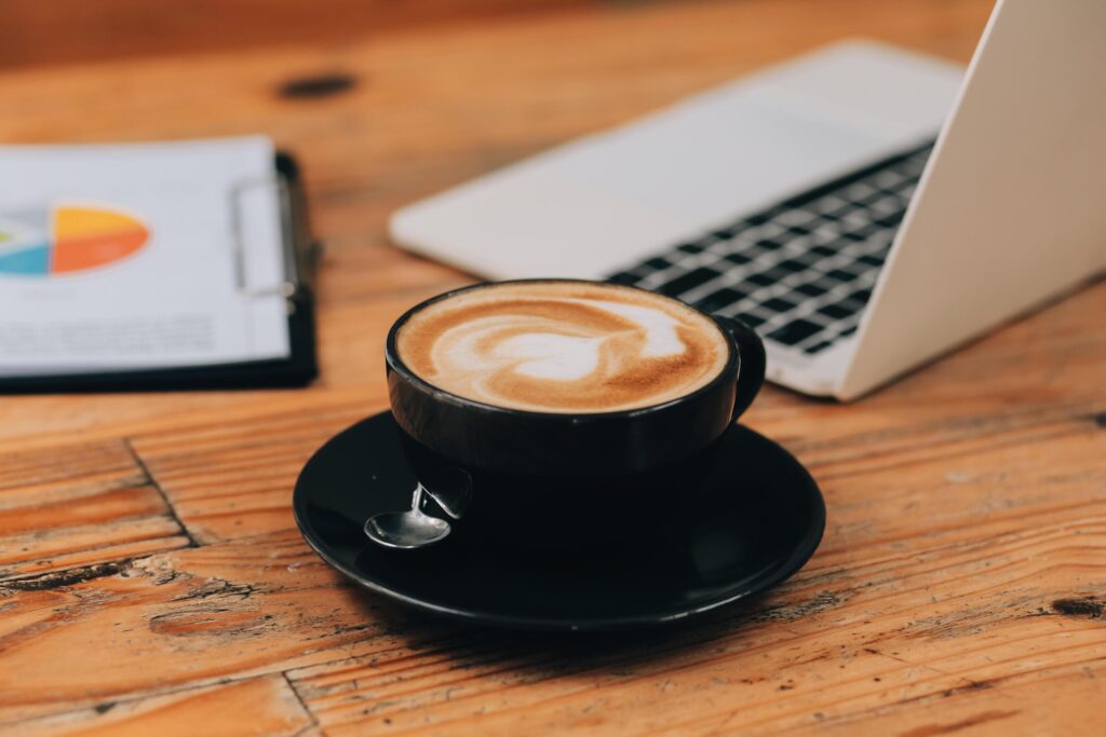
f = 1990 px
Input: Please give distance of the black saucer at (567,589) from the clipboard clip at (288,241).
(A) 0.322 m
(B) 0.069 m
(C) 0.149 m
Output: (A)
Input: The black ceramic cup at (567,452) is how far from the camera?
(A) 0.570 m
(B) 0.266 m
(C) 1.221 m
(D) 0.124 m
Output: (A)
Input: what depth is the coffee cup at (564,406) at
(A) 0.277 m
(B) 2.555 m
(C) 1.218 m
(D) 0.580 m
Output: (D)
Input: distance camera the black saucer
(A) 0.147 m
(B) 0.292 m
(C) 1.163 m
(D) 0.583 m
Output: (D)
